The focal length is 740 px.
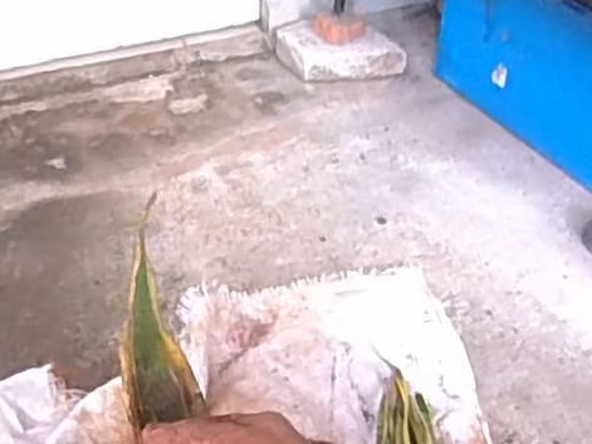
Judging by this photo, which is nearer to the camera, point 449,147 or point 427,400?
point 427,400

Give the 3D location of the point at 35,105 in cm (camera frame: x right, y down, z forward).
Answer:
(-50.4, -22.3, 145.6)

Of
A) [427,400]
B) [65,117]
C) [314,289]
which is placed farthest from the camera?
[65,117]

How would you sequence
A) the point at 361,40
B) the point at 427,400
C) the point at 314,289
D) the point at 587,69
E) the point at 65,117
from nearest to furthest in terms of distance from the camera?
the point at 427,400 < the point at 314,289 < the point at 587,69 < the point at 65,117 < the point at 361,40

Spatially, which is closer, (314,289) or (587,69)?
(314,289)

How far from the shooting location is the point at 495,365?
1.016 meters

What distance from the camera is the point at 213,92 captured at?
1549 mm

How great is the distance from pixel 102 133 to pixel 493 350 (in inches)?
31.64

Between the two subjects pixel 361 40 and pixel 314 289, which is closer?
pixel 314 289

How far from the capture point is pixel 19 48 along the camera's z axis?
1.493 meters

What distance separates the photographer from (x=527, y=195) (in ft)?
4.374

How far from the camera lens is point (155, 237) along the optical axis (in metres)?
1.189

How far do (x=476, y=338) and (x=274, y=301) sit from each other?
0.984 feet

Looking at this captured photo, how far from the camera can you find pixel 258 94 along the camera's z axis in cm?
155.0

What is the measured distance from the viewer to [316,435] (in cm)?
90.4

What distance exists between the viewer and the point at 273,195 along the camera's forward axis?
1.292 metres

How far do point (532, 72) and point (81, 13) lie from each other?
89.3 cm

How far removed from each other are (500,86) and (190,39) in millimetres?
659

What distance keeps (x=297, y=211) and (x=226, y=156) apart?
197mm

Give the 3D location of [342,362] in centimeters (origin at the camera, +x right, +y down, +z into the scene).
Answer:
(6.4, 19.5, 100.6)

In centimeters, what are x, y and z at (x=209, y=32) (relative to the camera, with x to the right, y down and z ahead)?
(-18.8, -40.7, 164.8)

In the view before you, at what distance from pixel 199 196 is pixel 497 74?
0.618 m

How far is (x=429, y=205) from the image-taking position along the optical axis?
1287 millimetres
